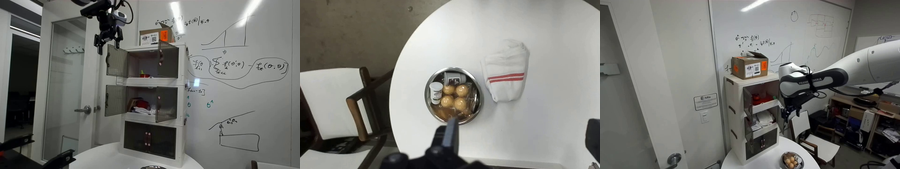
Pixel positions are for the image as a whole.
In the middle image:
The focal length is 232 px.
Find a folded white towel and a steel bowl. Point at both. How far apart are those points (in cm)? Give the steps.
Folded white towel: at (506, 63), depth ≈ 81.3 cm
Steel bowl: at (426, 97), depth ≈ 84.3 cm
Offset across the image ≈ 31.1 cm
Depth offset = 84.3 - 81.3 = 3.0 cm
Straight-line distance = sqrt(offset across the image^2 + depth offset^2) = sqrt(31.1^2 + 3.0^2) = 31.2 cm
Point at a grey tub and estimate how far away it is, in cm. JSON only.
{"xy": [454, 78], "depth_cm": 80.8}
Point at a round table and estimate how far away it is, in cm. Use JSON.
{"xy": [575, 82], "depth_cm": 82.9}
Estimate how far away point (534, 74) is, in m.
0.84
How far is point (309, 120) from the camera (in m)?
1.50
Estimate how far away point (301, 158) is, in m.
1.41
